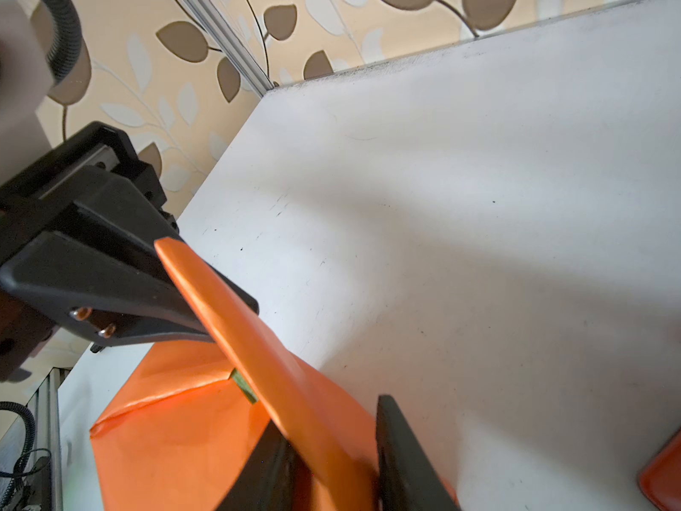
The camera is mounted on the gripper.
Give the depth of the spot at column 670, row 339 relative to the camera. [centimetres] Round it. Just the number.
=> 15
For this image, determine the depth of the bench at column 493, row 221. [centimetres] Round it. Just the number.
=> 23
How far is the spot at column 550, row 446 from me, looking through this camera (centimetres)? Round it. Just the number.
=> 16
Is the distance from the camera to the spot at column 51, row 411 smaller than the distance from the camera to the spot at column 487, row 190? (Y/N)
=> N
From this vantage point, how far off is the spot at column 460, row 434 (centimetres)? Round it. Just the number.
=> 18
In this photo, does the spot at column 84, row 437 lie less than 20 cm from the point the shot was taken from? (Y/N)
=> N
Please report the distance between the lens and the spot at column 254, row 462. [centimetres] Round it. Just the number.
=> 7
